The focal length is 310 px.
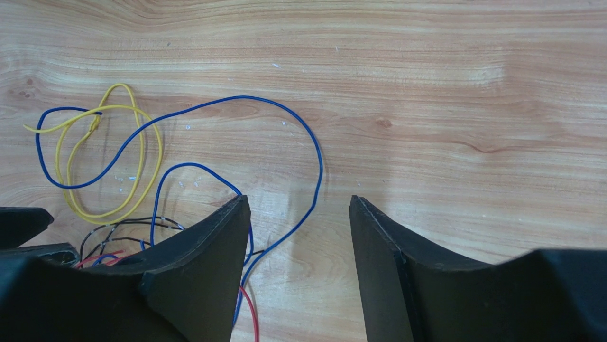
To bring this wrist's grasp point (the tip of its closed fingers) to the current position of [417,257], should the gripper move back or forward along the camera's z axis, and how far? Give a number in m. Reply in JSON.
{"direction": "back", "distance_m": 0.075}

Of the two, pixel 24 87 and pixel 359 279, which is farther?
pixel 24 87

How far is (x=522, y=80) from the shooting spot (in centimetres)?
17.8

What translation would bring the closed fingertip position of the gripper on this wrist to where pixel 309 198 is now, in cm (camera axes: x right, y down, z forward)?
(0.7, 0.1, 4.5)

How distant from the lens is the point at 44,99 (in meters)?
0.239

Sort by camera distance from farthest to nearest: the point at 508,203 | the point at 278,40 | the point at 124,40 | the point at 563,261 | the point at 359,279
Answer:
the point at 124,40
the point at 278,40
the point at 508,203
the point at 359,279
the point at 563,261

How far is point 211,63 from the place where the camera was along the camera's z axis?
0.215 meters

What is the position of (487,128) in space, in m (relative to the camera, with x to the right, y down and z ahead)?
(0.111, -0.024, 0.179)

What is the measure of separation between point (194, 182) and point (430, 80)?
0.167m

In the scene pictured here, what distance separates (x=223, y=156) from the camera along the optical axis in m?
0.208

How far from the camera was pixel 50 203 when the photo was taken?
0.230m

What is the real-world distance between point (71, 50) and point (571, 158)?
35.0cm

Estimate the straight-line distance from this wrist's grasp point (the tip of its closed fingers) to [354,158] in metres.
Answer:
0.060

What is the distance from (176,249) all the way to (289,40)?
0.166m

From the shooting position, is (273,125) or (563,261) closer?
(563,261)

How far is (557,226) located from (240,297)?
0.191 m

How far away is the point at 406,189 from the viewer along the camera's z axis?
0.185 meters

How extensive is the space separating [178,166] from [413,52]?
17.3 centimetres

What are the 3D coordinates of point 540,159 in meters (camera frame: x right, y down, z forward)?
(0.138, -0.006, 0.173)

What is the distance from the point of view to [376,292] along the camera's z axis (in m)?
0.098

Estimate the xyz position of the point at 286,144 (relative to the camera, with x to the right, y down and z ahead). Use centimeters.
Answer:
(-0.8, -1.7, 20.1)

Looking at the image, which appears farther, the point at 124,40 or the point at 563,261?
the point at 124,40

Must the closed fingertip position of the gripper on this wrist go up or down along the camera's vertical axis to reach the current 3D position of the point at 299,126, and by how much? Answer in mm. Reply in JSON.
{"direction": "up", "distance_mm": 45}

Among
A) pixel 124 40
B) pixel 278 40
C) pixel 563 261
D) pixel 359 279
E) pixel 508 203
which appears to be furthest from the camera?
pixel 124 40

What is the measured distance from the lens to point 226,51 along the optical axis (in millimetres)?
214

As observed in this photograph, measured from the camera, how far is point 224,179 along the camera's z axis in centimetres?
20.6
